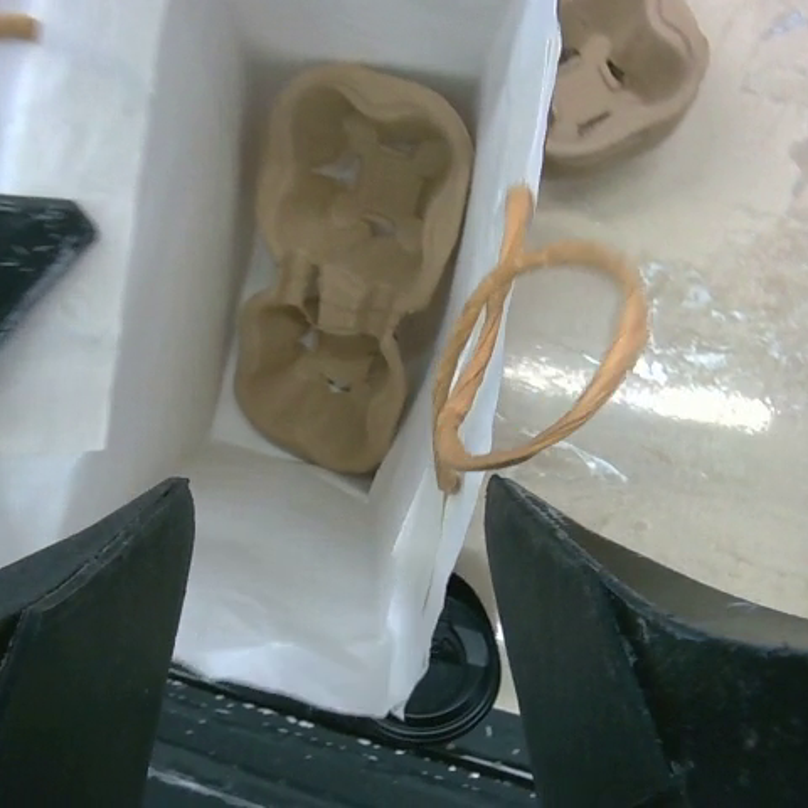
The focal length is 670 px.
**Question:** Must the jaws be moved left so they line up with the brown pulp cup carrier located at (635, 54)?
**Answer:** no

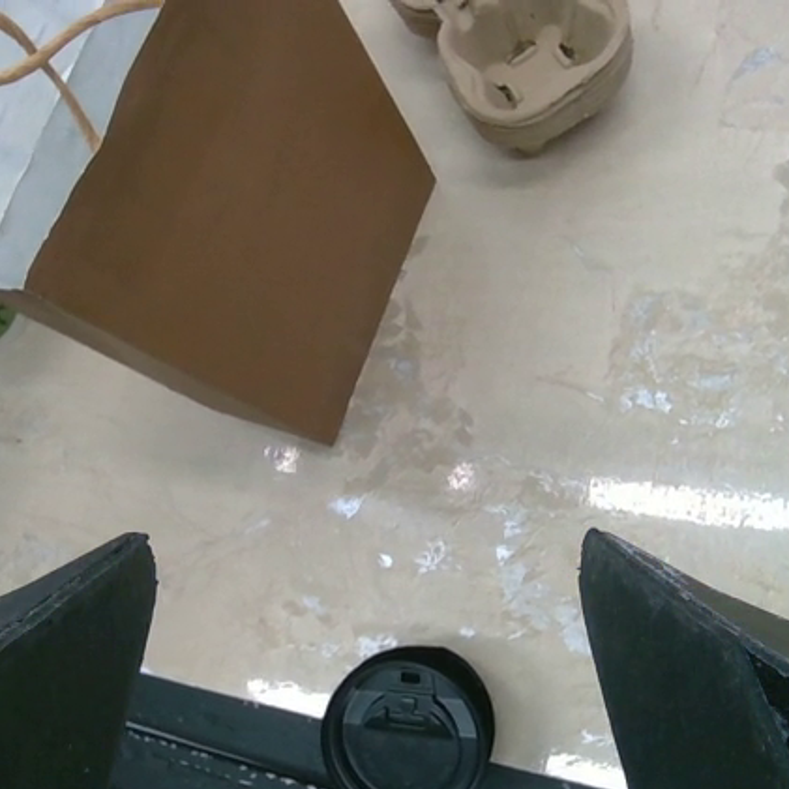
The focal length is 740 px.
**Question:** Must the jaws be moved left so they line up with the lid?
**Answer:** no

